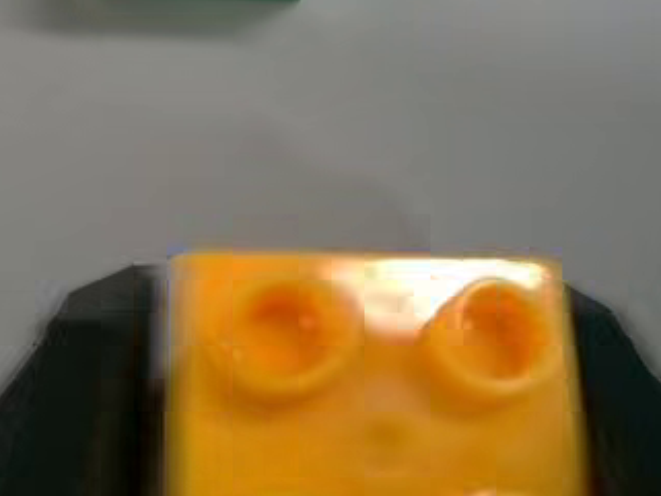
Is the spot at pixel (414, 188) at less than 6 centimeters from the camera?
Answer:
No
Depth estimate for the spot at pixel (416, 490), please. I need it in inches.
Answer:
That's 2.7 inches.
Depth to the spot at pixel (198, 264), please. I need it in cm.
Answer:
Roughly 7.2 centimeters from the viewpoint.
